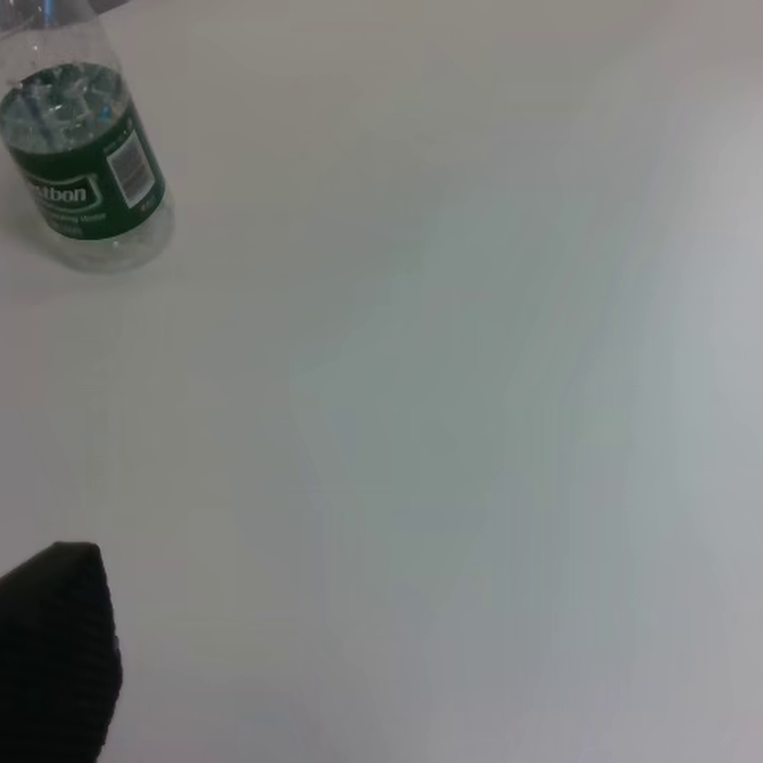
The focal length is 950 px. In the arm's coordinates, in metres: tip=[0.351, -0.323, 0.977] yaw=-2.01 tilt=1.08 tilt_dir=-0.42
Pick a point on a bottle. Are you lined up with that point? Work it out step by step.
Bottle: pixel (80, 177)
Where the gripper would land if lowered straight down: below the image
Gap right in the image ≈ -0.182 m
Gap up in the image ≈ 0.280 m
Image right, in the arm's axes = (cos(yaw), sin(yaw)) = (cos(-2.01), sin(-2.01)) = (-0.425, -0.905)
Image up, in the arm's axes = (-sin(yaw), cos(yaw)) = (0.905, -0.425)
Move = gap right × image right + gap up × image up = -0.182 × (-0.425, -0.905) + 0.280 × (0.905, -0.425) = (0.331, 0.046) m
New position = tip + move = (0.351, -0.323) + (0.331, 0.046) = (0.682, -0.277) m
Length of the move = √(0.331² + 0.046²) = 0.334 m
Lined up (within 0.02 m)? 0.334 ≥ 0.02, so no
